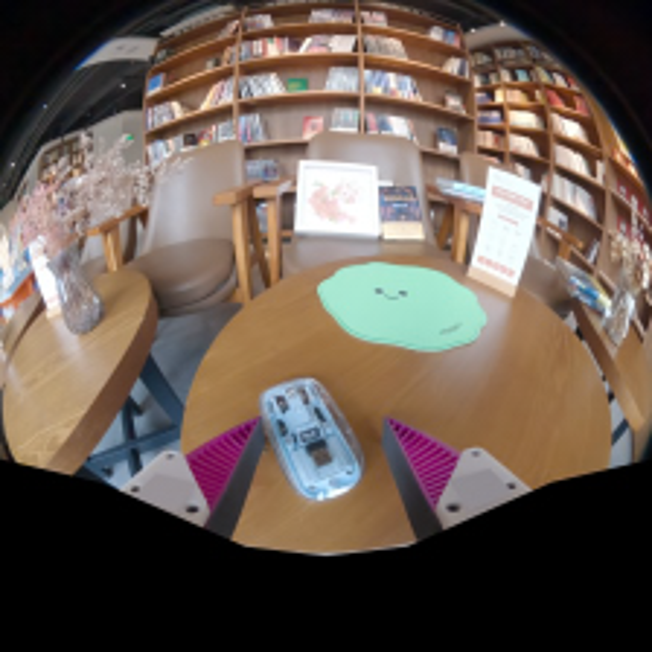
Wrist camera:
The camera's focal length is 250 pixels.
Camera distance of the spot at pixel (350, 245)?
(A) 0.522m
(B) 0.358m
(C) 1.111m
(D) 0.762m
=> (D) 0.762m
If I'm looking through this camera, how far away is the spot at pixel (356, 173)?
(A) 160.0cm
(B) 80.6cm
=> (B) 80.6cm
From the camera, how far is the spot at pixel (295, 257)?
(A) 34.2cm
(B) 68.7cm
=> (B) 68.7cm
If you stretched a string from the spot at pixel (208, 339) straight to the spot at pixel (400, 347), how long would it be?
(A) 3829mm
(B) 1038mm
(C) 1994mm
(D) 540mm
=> (B) 1038mm
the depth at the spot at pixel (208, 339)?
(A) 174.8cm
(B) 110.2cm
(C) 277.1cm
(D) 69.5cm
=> (B) 110.2cm
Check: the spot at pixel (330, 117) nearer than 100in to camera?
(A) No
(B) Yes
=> (B) Yes
